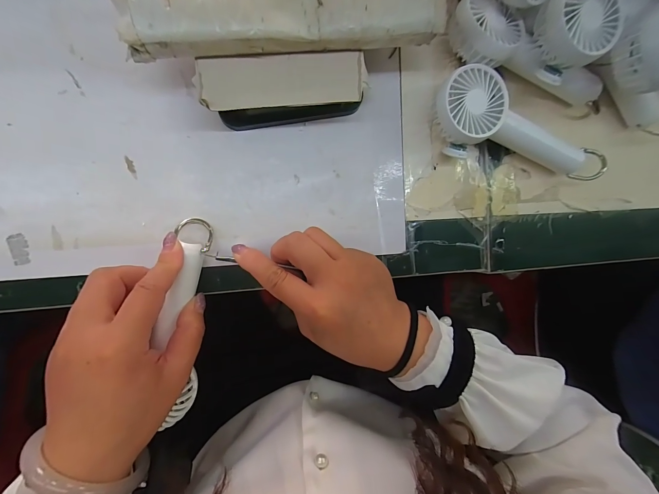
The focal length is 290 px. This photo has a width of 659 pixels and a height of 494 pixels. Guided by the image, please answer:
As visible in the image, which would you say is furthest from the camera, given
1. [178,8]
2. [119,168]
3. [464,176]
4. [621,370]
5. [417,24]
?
[621,370]

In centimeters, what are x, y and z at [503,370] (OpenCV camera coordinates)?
(13.7, 9.7, 23.3)

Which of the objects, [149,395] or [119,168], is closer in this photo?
[149,395]

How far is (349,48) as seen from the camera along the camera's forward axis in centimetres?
21.2

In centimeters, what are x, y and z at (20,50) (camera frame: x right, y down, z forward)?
(-22.9, -14.6, 21.8)

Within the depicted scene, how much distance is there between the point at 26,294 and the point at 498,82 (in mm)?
409

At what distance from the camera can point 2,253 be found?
0.732ft

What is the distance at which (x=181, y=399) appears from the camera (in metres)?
0.233

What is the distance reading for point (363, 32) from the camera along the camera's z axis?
0.202 m

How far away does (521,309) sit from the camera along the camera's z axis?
0.596m

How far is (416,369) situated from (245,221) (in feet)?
0.587

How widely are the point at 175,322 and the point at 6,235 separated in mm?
145

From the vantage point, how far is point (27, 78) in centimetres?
21.9

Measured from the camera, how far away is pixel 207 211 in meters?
0.243

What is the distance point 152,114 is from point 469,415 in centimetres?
34.5

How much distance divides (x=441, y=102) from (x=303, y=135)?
0.113 metres

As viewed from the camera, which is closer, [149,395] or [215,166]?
[149,395]

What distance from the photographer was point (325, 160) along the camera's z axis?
0.252 metres

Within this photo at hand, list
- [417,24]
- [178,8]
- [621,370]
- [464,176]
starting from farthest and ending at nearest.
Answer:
[621,370] → [464,176] → [417,24] → [178,8]

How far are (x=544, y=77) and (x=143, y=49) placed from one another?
29.5 cm

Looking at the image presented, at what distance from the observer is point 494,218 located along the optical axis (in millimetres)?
274

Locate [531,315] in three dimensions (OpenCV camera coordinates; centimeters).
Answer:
(39.1, 13.2, 57.3)
